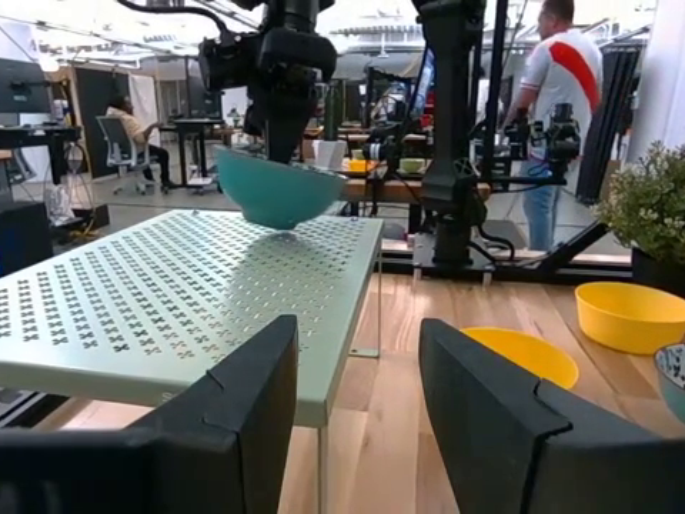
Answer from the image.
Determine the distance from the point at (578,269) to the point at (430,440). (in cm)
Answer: roughly 54.2cm
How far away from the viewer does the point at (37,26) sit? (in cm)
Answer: 419.4cm or so.
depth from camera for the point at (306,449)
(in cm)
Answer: It's 35.0cm away.
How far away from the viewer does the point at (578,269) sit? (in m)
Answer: Somewhere near 0.794m.
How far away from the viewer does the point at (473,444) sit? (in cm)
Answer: 7.9cm or so.
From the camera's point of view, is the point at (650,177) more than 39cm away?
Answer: Yes.
